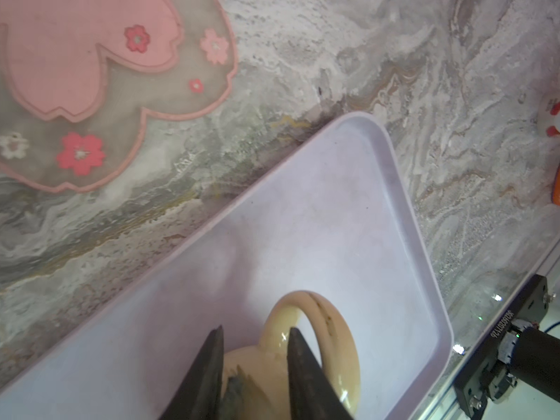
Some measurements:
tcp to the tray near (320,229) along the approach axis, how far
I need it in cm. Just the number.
8
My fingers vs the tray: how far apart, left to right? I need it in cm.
right by 5
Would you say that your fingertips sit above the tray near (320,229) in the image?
no
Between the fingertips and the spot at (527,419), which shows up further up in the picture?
the fingertips
